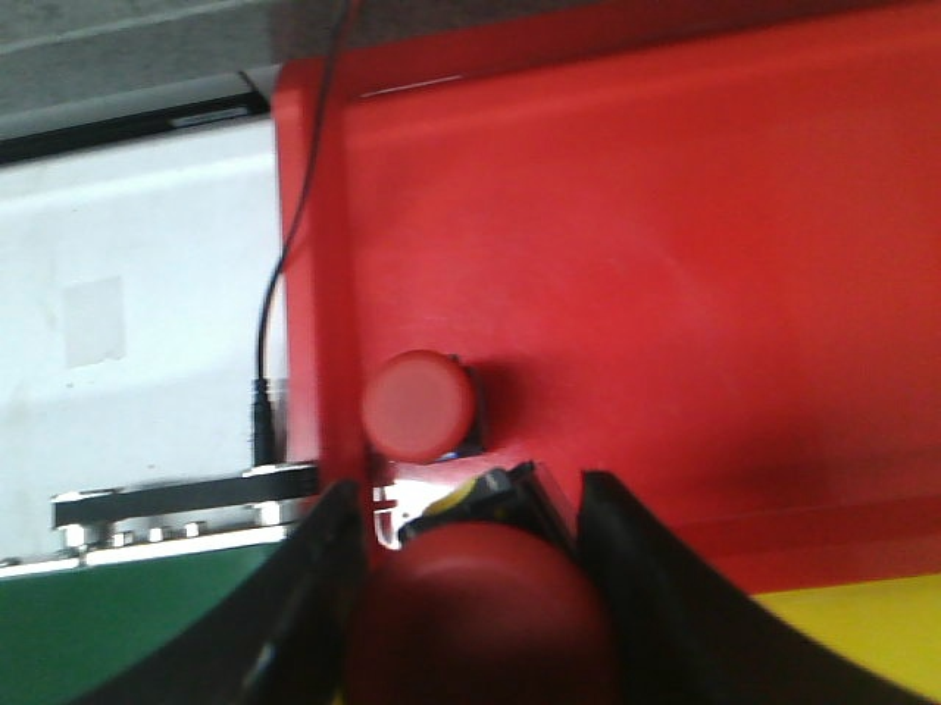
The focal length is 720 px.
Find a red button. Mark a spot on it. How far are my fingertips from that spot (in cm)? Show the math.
Where the fingertips would meet: pixel (484, 534), depth: about 11.7 cm
Red button: pixel (419, 397), depth: about 24.5 cm
Forward = object depth - fingertip depth = 24.5 - 11.7 = 12.8 cm
Right of the fingertips: about -1.9 cm
Down from the fingertips: about -1.1 cm
Total distance = sqrt(forward^2 + right^2 + down^2) = sqrt(12.8^2 + (-1.9)^2 + (-1.1)^2) = 13.0 cm
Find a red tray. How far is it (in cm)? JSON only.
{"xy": [674, 243], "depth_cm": 32.0}
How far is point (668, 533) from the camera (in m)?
0.09
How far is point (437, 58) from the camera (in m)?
0.32
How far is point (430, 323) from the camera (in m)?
0.33
